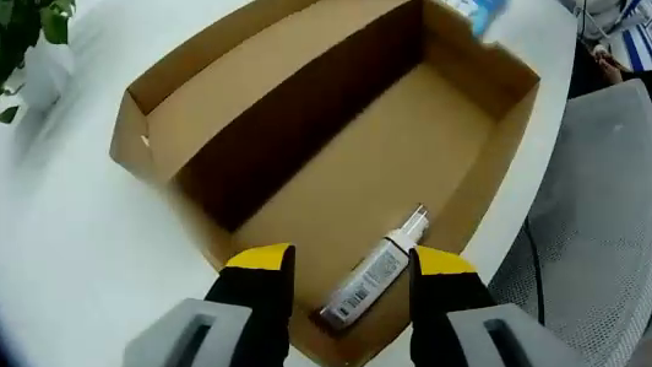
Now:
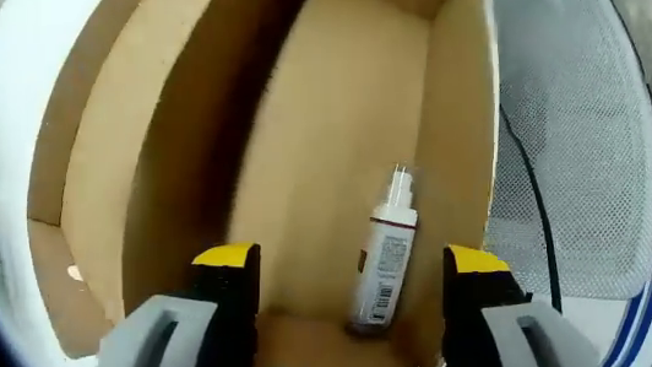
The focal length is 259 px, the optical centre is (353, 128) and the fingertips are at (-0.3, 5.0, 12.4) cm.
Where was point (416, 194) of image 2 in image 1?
[424, 236]
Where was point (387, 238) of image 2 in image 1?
[386, 253]
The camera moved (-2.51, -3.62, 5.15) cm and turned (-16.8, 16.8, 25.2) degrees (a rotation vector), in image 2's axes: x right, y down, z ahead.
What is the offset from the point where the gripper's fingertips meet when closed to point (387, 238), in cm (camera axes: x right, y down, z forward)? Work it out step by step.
Match in image 1: (386, 253)
Lens distortion: small
Corrected for the turn = (386, 253) rotated by (16.8, -16.8, -25.2) degrees = (342, 162)
Parallax in y = 162 − 238 = -76 px
Pixels from centre = 162 − 128 = 34 px
Depth = (focal length × move down − pixels from centre × move ahead) ÷ parallax = (259 × (-3.62) − 34 × 5.15) ÷ (-76) = (-937.58 − 175.1) ÷ (-76) = -1112.68 ÷ (-76) = 14.6 cm
Right of the camera ≈ 2.1 cm
Down from the camera ≈ 6.6 cm
From the fingertips = (right, down, depth) − fingertips = (2.1, 6.6, 14.6) − (-0.3, 5.0, 12.4) = (2.4, 1.6, 2.2) cm
Between the fingers? no
